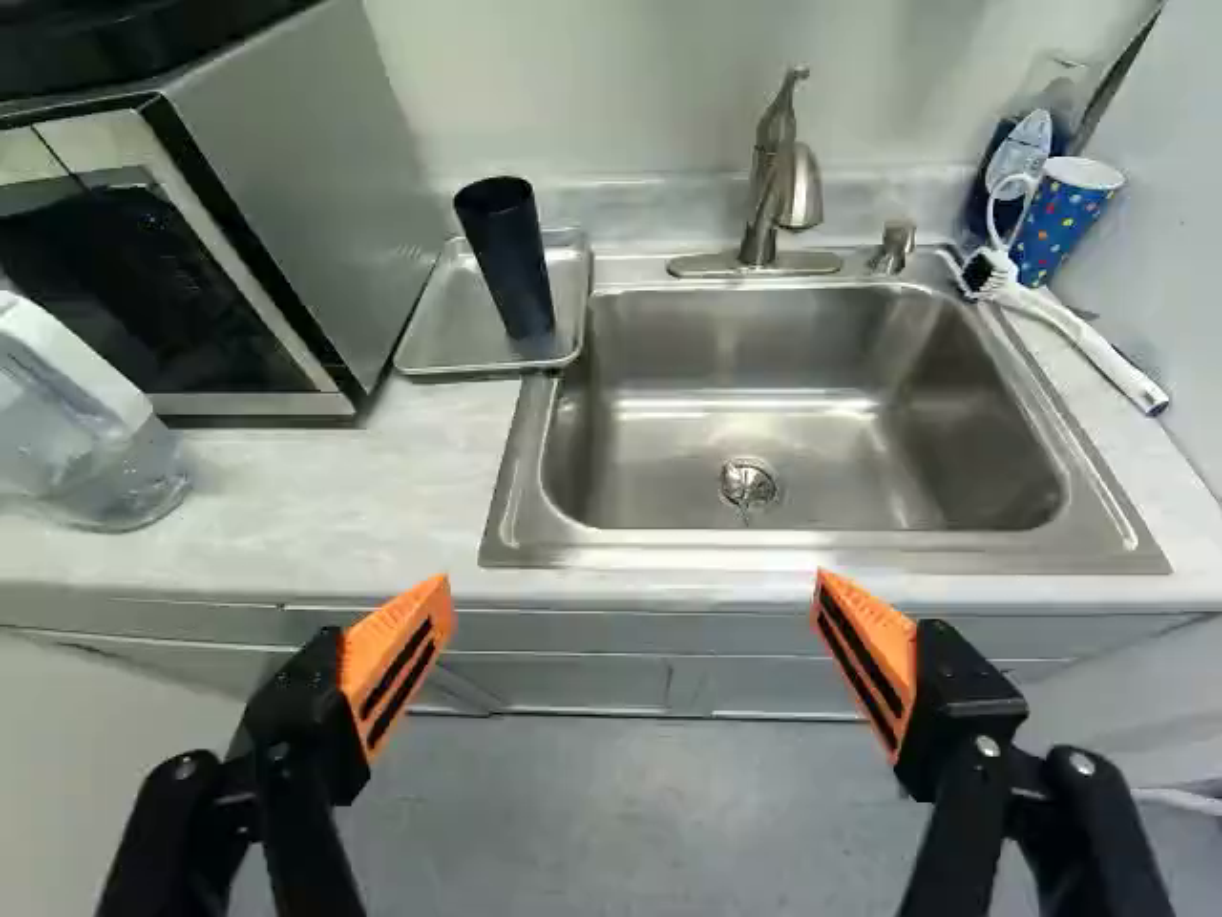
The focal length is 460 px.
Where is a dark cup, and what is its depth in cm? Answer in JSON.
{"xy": [510, 258], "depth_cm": 51.5}
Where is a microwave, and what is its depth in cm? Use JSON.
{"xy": [226, 218], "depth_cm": 34.4}
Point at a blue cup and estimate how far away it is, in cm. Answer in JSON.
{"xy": [1075, 190], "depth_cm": 51.7}
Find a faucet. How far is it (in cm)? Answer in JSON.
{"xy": [787, 190], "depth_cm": 42.9}
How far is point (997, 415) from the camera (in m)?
0.54
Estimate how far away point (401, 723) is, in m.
1.10
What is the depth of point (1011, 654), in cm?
52.6
